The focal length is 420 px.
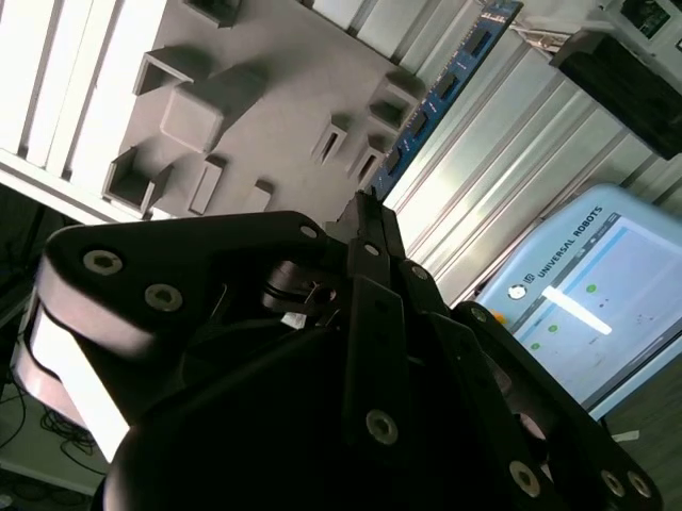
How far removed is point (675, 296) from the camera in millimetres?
413

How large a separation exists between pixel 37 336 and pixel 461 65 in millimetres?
155

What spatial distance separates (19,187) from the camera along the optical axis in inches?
15.59

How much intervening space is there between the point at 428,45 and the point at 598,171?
0.19m

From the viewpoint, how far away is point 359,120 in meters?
0.35

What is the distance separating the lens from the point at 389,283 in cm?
11.2

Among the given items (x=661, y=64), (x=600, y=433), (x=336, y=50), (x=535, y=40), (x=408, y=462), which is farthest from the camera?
(x=336, y=50)

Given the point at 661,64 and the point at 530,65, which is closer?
the point at 661,64

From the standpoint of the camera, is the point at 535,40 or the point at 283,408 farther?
the point at 535,40

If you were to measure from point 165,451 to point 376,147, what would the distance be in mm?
317

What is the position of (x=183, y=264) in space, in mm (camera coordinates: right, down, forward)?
(-30, 2, 81)

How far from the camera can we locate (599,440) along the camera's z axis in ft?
0.31

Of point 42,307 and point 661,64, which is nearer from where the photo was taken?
point 42,307

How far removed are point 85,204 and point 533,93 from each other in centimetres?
41.7

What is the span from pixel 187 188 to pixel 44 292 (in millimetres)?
334

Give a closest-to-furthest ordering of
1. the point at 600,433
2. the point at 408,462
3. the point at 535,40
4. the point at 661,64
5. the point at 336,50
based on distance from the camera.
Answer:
the point at 408,462
the point at 600,433
the point at 661,64
the point at 535,40
the point at 336,50

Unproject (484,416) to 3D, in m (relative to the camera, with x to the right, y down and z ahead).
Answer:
(0.026, 0.030, 0.076)

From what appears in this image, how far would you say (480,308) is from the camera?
127 mm

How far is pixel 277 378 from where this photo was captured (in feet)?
0.24

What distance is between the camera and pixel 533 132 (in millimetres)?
358

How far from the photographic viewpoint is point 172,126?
219 mm

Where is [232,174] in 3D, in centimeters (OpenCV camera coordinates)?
(-9.6, -7.1, 37.7)

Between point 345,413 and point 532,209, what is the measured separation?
381 millimetres
